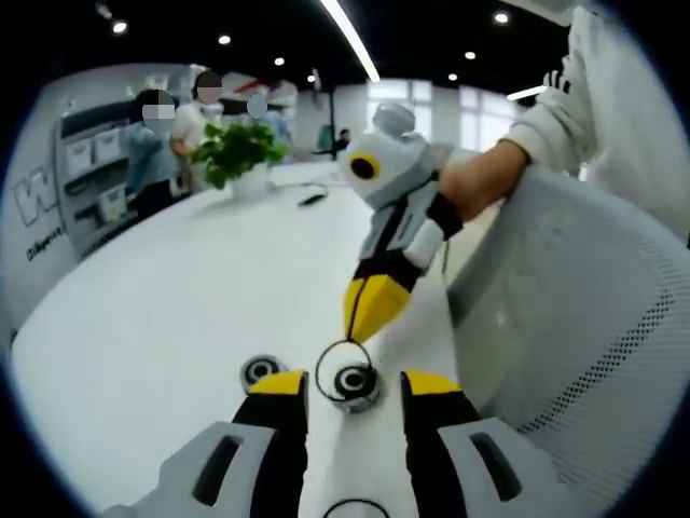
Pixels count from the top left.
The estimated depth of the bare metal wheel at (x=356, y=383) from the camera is 15.7 cm.
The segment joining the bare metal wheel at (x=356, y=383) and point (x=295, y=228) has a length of 38.7 cm.
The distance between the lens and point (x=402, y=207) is 19.5 cm.
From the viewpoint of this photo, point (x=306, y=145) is 461.7 cm away.
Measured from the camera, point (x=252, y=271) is 33.4 cm away.
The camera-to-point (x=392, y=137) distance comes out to 16.3 cm.
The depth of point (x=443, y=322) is 23.4 cm.
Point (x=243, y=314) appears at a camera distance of 25.0 cm.
